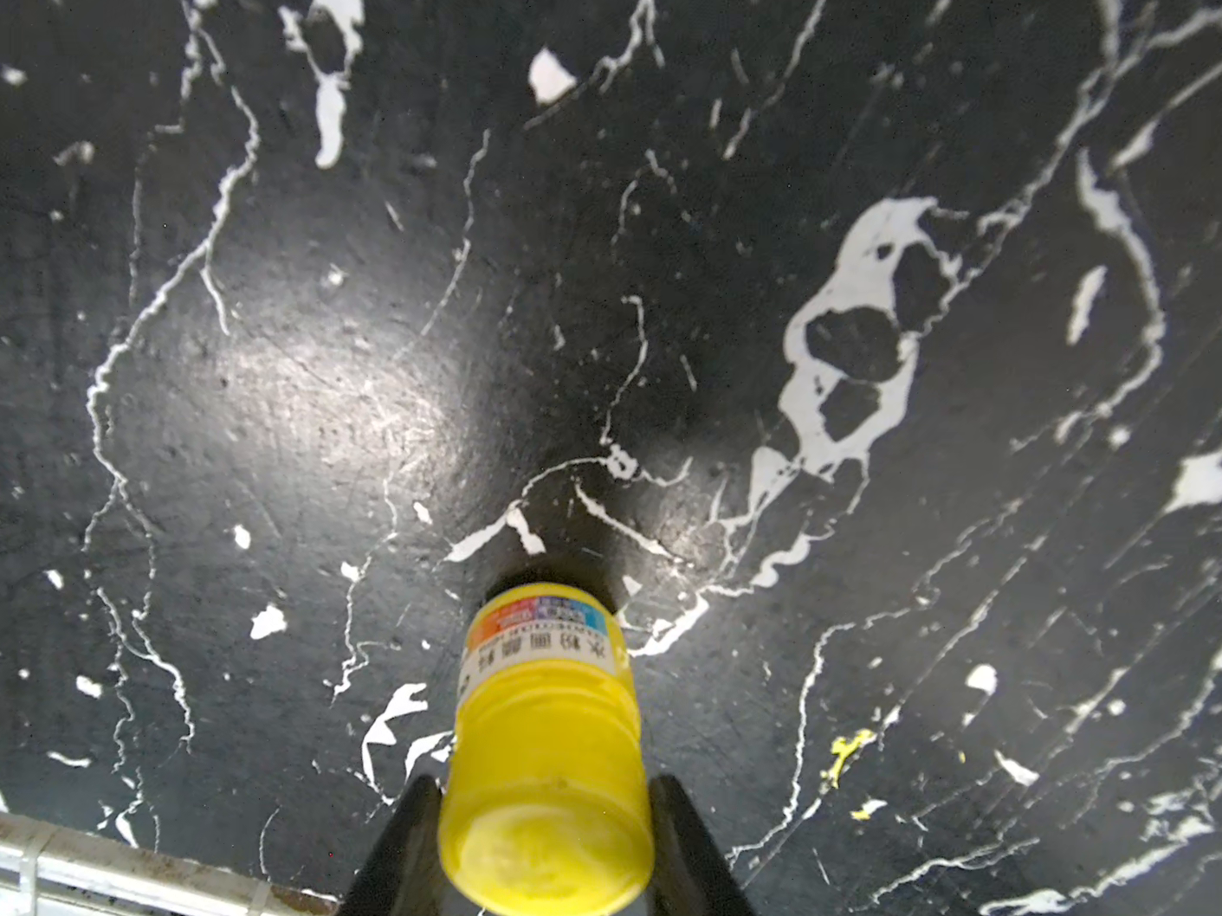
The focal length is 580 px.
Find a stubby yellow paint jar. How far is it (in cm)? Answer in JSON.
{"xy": [546, 826], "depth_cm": 7.8}
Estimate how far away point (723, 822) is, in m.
0.145
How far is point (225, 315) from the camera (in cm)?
9.7
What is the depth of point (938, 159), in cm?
8.6
